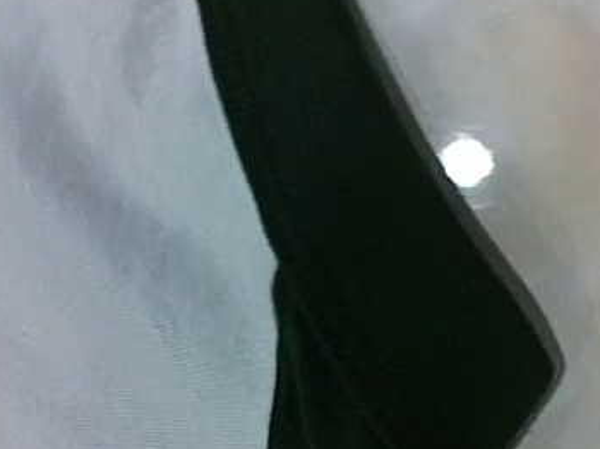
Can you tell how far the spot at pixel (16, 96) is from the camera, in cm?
Roughly 13.4 centimetres.
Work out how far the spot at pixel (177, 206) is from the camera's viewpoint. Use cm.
Roughly 10.8 centimetres.
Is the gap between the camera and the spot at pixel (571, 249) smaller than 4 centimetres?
No.
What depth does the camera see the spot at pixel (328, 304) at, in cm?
About 9.2 centimetres from the camera.
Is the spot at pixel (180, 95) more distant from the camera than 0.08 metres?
Yes.
